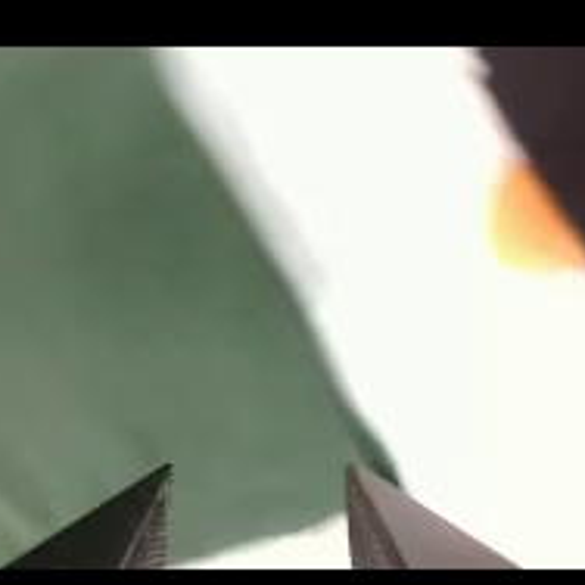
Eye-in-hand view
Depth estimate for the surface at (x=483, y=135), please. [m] Roughly 0.217 meters
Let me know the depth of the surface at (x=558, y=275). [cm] Roughly 22.0 centimeters
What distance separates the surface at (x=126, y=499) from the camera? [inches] Roughly 6.3 inches
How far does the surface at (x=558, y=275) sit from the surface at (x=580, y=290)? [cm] Roughly 0.8 centimeters
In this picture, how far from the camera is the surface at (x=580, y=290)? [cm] Roughly 21.9 centimeters
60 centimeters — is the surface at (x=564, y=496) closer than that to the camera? Yes
